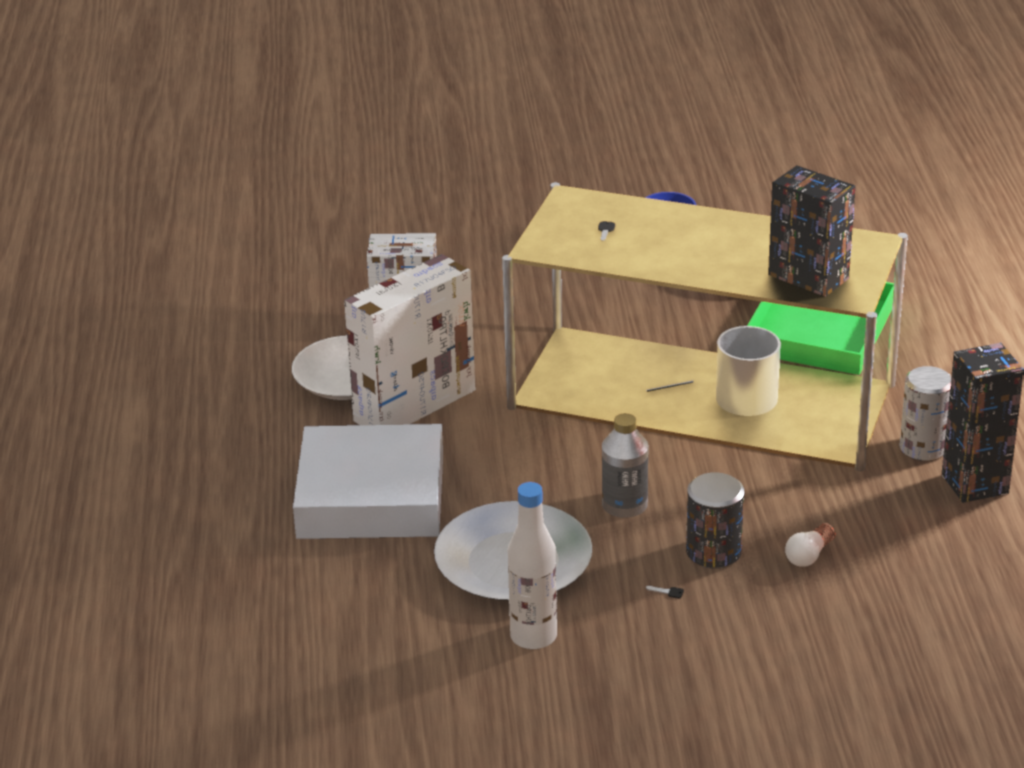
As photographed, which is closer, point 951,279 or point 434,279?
point 434,279

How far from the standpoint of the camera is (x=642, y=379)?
3373mm

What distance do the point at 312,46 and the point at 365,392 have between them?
129.5 centimetres

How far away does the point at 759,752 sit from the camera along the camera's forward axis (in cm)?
272.1

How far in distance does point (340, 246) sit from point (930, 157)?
104.0 centimetres

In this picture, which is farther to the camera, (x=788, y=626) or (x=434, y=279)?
(x=434, y=279)

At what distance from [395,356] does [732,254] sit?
0.497 meters

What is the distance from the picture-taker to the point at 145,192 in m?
3.896

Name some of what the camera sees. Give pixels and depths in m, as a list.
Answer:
- mug (747,370): 3.245 m
- bottle (532,574): 2.819 m

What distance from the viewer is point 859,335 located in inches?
136.39

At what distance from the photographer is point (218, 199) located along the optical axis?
3.869 m

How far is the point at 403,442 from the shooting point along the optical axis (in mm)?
3173

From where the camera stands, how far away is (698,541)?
2991 mm

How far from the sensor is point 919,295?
11.681 ft

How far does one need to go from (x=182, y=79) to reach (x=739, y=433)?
151.6 cm

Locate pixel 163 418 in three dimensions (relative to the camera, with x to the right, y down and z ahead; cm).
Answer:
(-51.2, 5.1, 333.2)

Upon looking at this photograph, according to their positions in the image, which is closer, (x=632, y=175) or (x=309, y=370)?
(x=309, y=370)

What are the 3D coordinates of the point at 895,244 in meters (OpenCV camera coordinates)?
(0.540, -0.196, 3.193)
